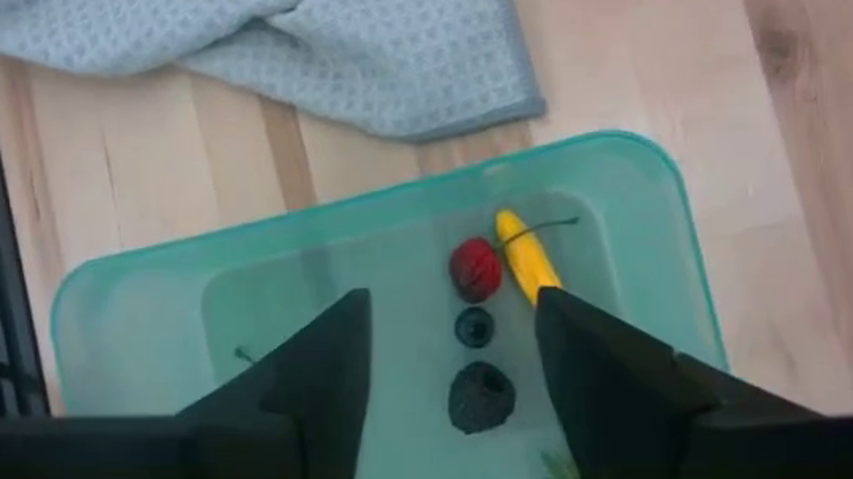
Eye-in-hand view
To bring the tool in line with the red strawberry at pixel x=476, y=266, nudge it right.
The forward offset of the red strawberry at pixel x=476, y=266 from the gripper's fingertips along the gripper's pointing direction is 7.7 cm.
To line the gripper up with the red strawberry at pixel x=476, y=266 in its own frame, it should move 1.6 cm right and 2.8 cm down.
